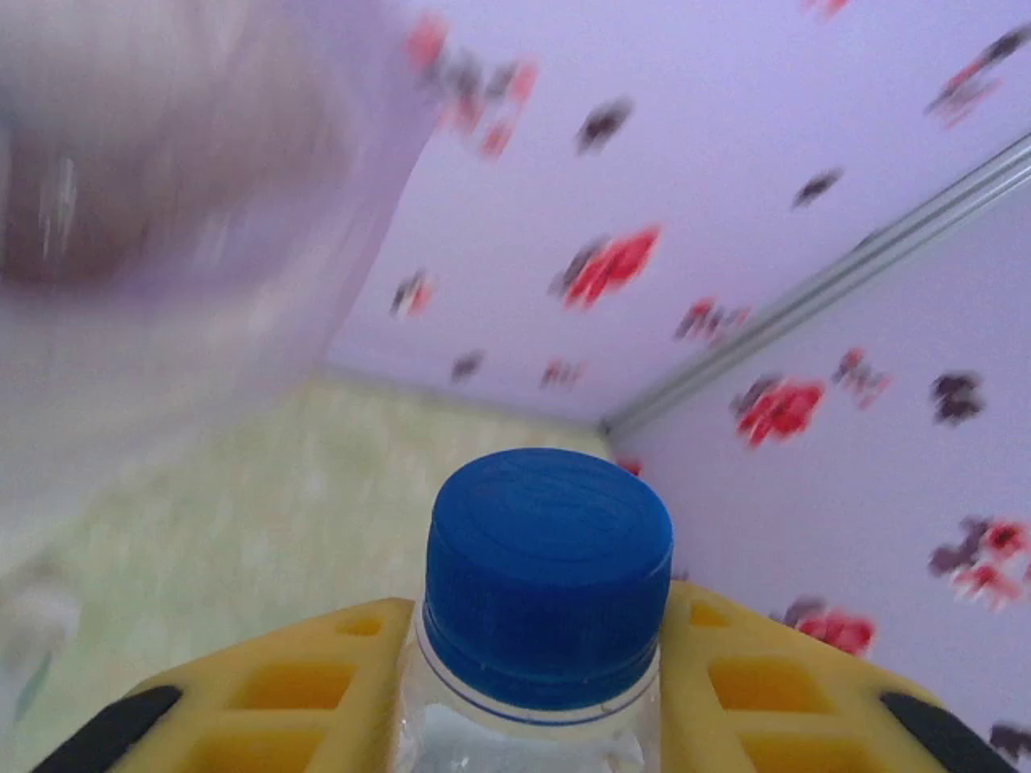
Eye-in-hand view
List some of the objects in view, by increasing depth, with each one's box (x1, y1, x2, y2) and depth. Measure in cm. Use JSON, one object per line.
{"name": "translucent white plastic object", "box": [393, 630, 660, 773], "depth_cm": 7.2}
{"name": "translucent white plastic object", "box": [0, 0, 433, 572], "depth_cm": 34.2}

